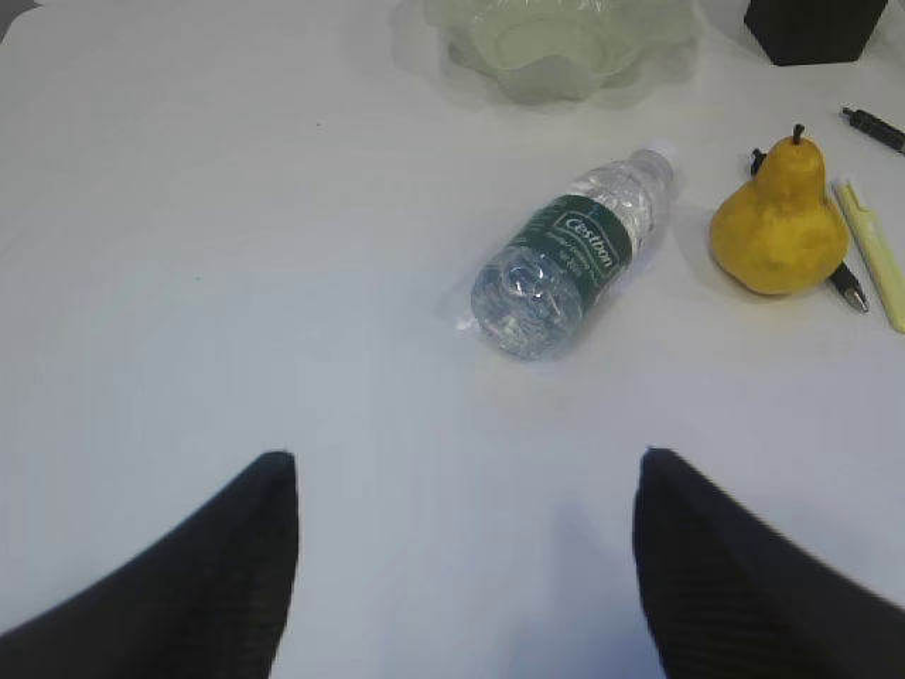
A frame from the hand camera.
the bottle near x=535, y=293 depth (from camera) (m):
0.363
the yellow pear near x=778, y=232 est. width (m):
0.068
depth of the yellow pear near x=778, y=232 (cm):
38.8
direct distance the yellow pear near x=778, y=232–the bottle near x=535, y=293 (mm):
144
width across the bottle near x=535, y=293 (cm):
5.7
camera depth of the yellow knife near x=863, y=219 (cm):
45.4
